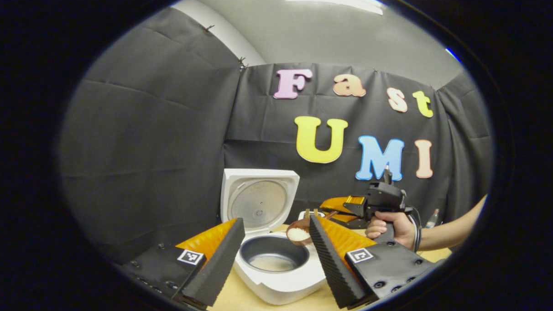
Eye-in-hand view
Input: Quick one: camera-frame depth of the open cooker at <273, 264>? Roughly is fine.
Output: Approx. 39 cm
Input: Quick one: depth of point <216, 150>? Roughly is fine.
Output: Approx. 97 cm
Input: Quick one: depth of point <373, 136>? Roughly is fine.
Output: Approx. 84 cm
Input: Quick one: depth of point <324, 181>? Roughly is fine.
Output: Approx. 89 cm
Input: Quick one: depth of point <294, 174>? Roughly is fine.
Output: Approx. 47 cm
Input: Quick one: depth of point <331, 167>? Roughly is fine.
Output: Approx. 89 cm
